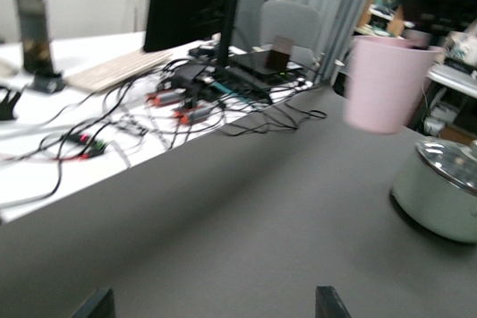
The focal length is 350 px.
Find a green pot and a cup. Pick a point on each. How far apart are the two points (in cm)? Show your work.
Green pot: pixel (455, 188), depth ≈ 69.2 cm
Cup: pixel (388, 81), depth ≈ 37.1 cm
Difference in the image plane ≈ 30.3 cm
Depth difference = 69.2 − 37.1 = 32.1 cm
Distance = √(difference in the image plane² + depth difference²) = √(30.3² + 32.1²) = 44.1 cm
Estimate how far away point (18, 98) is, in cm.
83.2
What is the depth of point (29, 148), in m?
0.706
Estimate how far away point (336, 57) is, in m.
1.335
